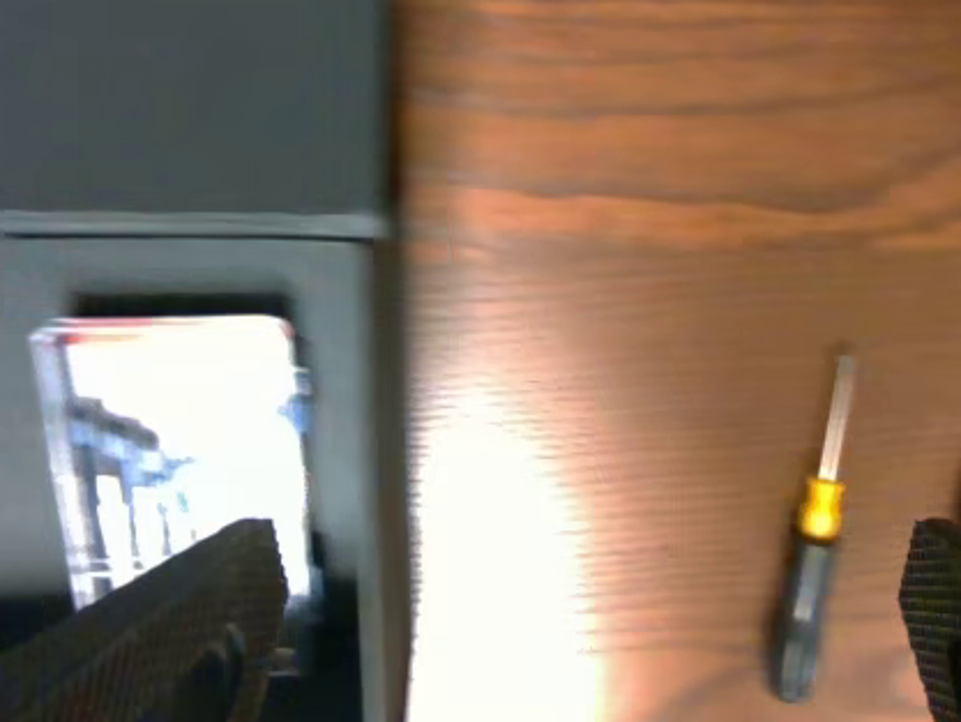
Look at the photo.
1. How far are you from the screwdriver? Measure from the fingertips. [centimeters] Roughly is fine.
About 22 cm.
